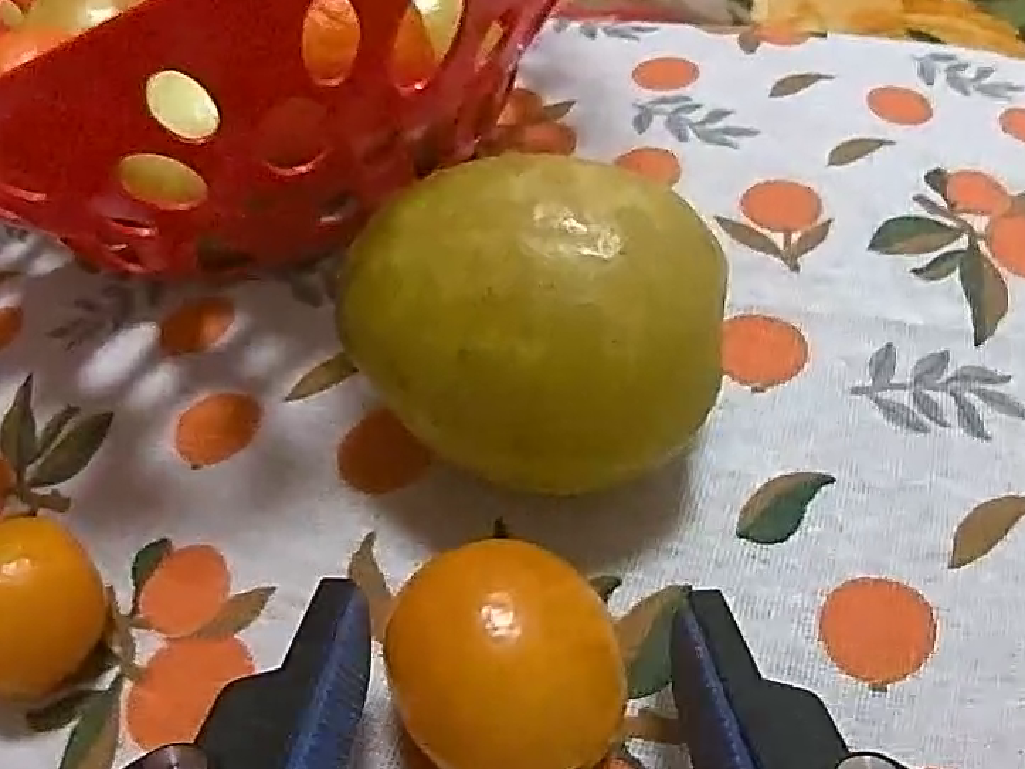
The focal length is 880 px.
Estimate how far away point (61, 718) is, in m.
0.144
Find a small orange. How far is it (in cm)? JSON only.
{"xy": [502, 666], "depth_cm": 11.2}
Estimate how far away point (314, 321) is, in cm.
20.6
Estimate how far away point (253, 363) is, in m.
0.200
